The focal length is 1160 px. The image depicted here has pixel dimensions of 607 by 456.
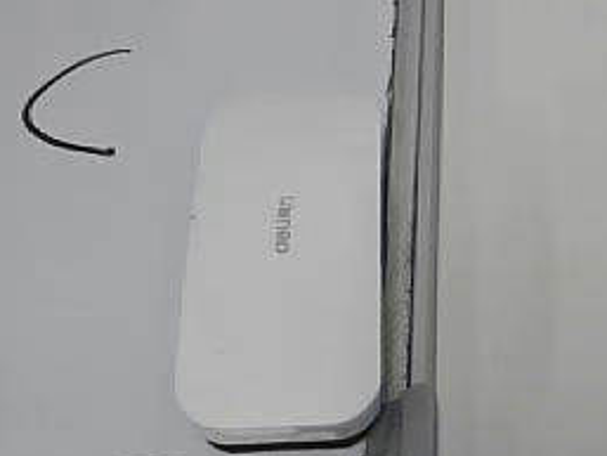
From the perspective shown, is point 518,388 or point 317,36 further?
point 317,36

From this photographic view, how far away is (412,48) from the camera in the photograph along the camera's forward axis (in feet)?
1.43

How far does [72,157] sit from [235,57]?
0.235 ft

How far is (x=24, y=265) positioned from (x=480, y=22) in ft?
0.64

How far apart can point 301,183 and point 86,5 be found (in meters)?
0.14

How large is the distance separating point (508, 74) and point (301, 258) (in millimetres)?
125

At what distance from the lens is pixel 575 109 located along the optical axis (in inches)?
16.59

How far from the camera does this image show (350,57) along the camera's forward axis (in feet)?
1.43

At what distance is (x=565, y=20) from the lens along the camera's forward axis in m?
0.45

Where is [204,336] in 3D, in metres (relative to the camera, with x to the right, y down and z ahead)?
(-0.029, 0.032, 0.348)

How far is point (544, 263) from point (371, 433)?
9.0 centimetres

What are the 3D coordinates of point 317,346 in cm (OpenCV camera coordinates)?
(0.4, 3.5, 34.0)

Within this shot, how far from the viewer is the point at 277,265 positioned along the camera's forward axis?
1.206 ft

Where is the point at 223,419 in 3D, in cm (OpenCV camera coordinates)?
(-2.2, 5.3, 32.5)

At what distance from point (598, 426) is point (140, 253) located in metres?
0.16

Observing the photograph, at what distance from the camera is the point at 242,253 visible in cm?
37.4

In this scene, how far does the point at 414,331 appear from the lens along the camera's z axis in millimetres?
360

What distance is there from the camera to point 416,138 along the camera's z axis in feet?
1.35

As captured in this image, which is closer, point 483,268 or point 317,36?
point 483,268

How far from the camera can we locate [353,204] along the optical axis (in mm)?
380
